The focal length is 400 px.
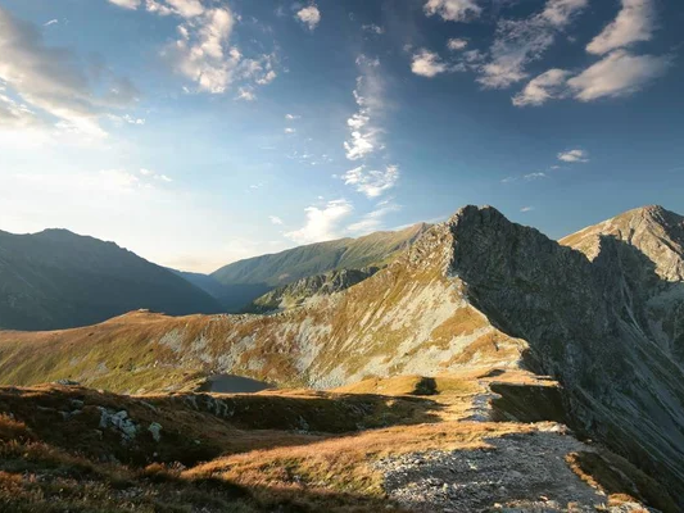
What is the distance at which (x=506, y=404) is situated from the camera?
63.9m

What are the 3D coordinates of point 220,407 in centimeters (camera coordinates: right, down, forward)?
(-1453, 1817, 4658)

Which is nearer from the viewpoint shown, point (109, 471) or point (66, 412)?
point (109, 471)

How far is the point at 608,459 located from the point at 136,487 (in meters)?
37.1

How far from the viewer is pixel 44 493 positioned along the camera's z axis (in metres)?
11.2

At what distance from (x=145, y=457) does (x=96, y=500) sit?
15.6 meters

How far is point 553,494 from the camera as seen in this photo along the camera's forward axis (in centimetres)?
2304

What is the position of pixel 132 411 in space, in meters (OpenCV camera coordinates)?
(-15.70, 11.75, 29.17)

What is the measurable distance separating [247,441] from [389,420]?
2679cm

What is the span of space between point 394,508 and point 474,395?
54.8 metres

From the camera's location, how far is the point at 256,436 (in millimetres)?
36078

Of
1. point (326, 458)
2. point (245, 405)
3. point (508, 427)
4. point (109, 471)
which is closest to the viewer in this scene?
point (109, 471)

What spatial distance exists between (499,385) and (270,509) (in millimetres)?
67397

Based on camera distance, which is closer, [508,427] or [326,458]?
[326,458]

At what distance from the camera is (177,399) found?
44334 mm

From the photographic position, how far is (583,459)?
99.1ft

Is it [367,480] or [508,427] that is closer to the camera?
[367,480]

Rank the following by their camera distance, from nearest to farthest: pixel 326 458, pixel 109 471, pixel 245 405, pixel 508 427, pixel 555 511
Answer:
pixel 109 471, pixel 555 511, pixel 326 458, pixel 508 427, pixel 245 405

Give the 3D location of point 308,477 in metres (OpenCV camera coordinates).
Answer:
(-1.91, 12.63, 22.30)

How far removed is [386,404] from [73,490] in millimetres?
53502

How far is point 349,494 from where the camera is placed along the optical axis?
19596mm

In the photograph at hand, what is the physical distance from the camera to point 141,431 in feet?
89.1

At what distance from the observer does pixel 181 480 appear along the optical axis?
60.0 feet
